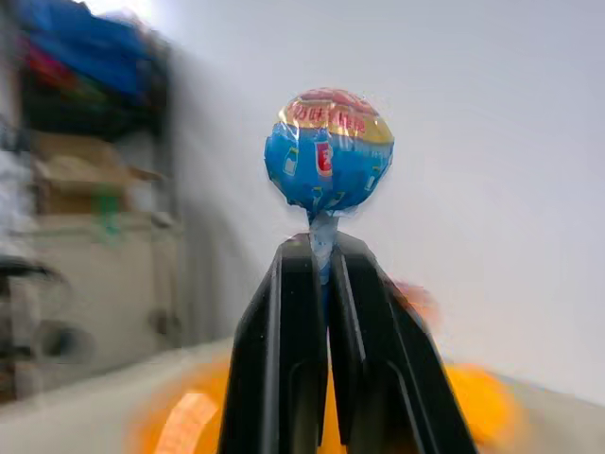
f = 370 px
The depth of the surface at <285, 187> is 90mm.
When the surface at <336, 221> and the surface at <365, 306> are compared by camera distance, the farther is the surface at <336, 221>.
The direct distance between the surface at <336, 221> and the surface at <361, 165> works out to 15mm.
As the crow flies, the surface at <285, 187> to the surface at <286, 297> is 31mm.
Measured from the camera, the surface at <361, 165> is 88mm away.
